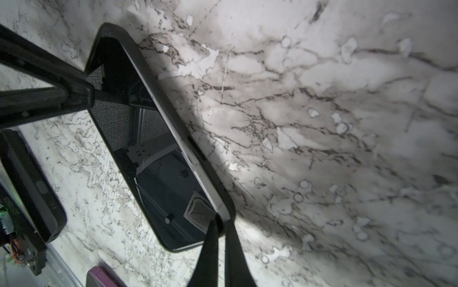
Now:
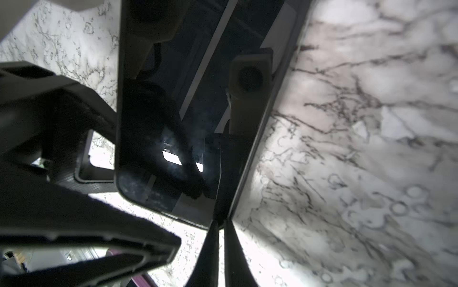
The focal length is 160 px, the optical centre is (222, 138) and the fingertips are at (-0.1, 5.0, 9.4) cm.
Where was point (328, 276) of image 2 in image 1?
[265, 258]
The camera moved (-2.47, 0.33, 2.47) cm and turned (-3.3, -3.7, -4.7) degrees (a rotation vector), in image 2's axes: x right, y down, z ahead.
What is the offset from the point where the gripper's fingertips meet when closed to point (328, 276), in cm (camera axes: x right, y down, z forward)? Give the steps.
In image 1: (265, 258)
Lens distortion: small
Corrected for the turn = (265, 258) rotated by (3.3, 3.7, 4.7) degrees = (265, 249)
Shift in x = 265 - 328 = -63 px
Pixels from centre = 265 - 222 = 43 px
Depth = (focal length * move right - pixels from centre * move ahead) / shift = (160 * (-2.47) - 43 * 2.47) / (-63) = (-395.2 - 106.21) / (-63) = -501.41 / (-63) = 8.0 cm
Right of the camera ≈ 5.3 cm
Down from the camera ≈ 6.4 cm
From the fingertips = (right, down, depth) - fingertips = (5.3, 6.4, 8.0) - (-0.1, 5.0, 9.4) = (5.4, 1.4, -1.4) cm
Is that point where the fingertips would close? no
